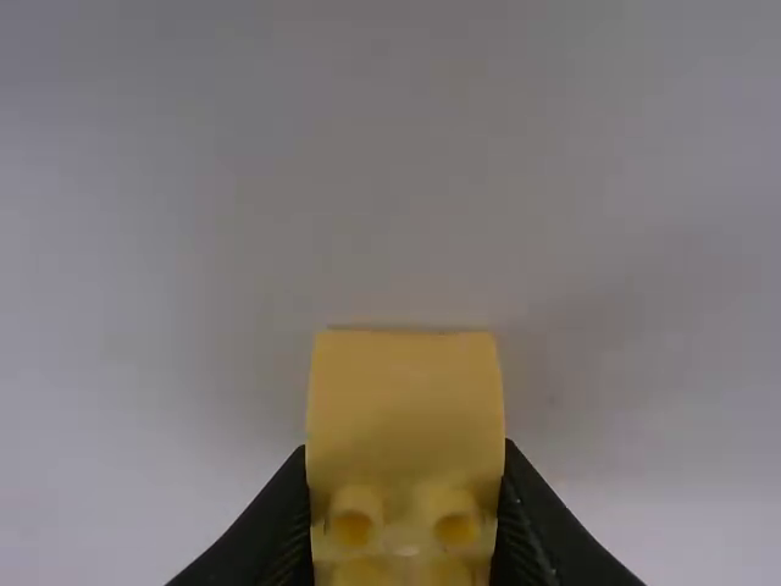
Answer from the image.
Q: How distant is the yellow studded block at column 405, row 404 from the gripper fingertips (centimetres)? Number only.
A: 2.5
